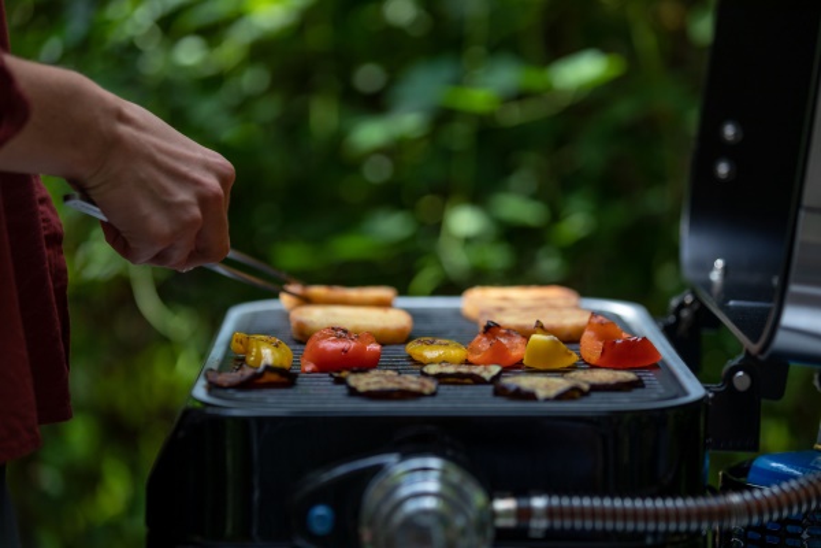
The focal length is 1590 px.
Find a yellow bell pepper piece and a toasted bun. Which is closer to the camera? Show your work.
Yellow bell pepper piece: pixel (263, 351), depth ≈ 116.5 cm
Toasted bun: pixel (352, 321), depth ≈ 131.4 cm
Comparison: 116.5 < 131.4
Answer: yellow bell pepper piece
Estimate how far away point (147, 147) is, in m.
1.053
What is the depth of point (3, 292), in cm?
107.0
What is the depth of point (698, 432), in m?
1.047
